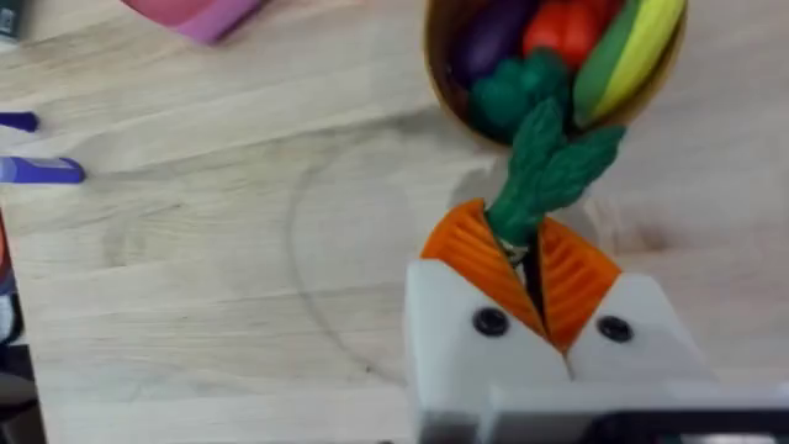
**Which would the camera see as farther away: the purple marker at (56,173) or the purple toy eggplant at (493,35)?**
purple marker

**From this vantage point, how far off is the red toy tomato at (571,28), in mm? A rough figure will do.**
263

